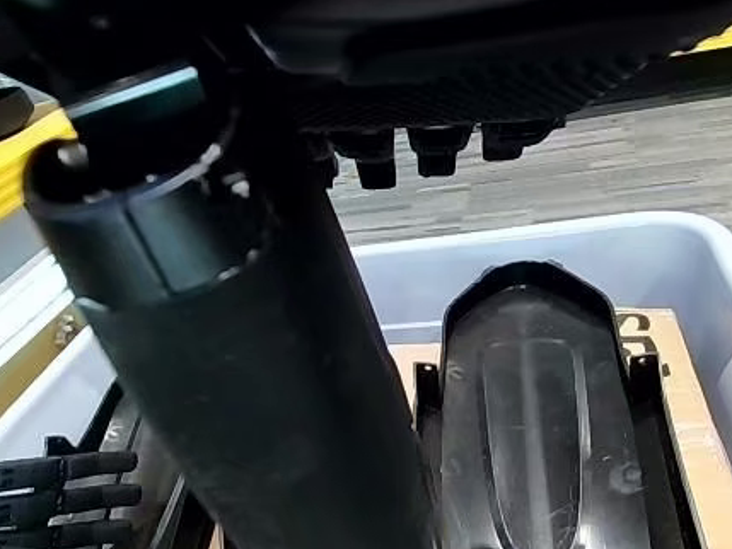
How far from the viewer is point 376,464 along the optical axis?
0.09 metres

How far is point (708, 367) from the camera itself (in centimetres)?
33.4

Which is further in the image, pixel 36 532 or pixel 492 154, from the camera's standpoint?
pixel 36 532

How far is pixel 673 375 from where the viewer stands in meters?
0.31

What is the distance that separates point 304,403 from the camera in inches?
3.11

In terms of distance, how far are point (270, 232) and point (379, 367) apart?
3.3 centimetres

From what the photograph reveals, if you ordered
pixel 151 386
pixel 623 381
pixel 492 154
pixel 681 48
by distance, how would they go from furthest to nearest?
pixel 623 381 → pixel 492 154 → pixel 151 386 → pixel 681 48

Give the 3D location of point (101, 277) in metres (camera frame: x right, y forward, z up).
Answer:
(-0.033, 0.066, 0.000)

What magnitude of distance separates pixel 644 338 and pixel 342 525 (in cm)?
32.0

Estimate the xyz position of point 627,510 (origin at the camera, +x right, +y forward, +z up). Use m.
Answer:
(0.135, 0.254, -0.122)

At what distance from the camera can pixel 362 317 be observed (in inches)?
3.38

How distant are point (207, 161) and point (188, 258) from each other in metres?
0.01

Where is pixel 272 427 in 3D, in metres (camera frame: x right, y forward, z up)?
(-0.014, 0.079, -0.024)

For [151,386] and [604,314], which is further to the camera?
[604,314]

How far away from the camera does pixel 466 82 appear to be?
6.1 cm

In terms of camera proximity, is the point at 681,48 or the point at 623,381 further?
the point at 623,381

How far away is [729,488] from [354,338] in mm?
274

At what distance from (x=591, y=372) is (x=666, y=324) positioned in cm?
7.1

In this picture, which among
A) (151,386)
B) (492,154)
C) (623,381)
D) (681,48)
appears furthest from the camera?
(623,381)

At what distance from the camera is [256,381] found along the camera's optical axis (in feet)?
0.25

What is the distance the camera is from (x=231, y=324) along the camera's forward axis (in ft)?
0.23

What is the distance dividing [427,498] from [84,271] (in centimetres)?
7.5

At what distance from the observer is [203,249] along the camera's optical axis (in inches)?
2.59
